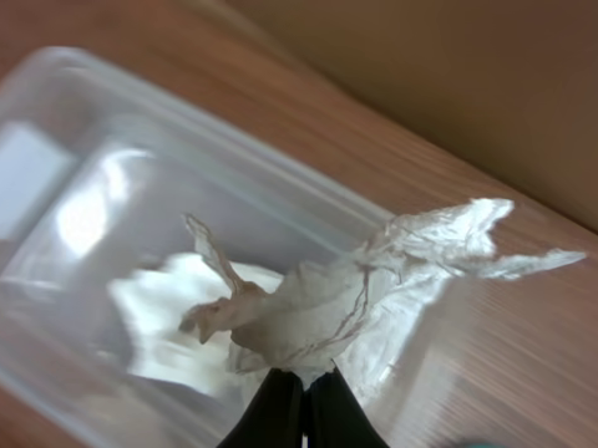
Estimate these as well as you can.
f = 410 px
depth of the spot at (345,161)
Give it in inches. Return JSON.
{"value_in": 14.3}
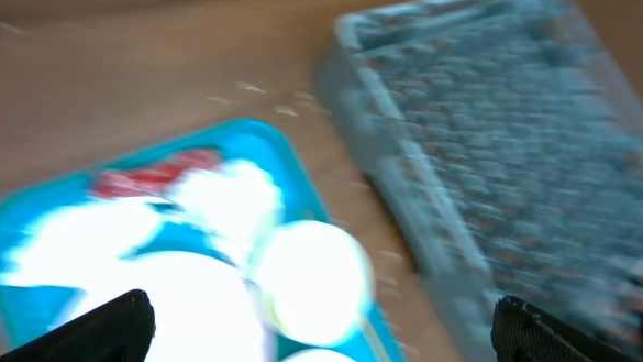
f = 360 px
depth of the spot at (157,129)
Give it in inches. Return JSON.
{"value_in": 15.8}
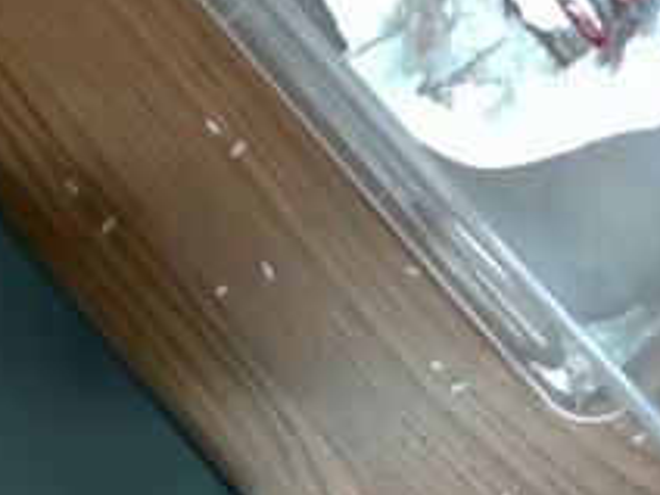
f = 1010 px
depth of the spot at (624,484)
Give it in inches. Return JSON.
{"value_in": 15.2}
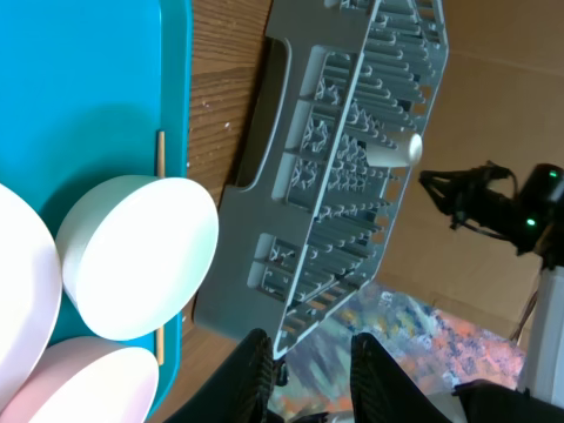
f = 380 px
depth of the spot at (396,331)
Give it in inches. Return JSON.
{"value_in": 40.8}
